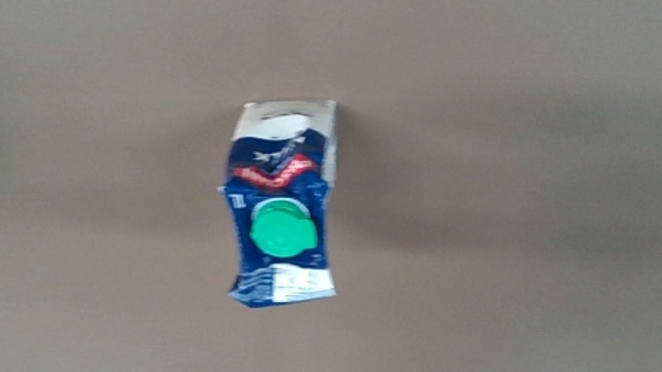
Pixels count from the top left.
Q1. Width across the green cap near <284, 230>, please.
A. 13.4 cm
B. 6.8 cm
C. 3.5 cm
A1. C.

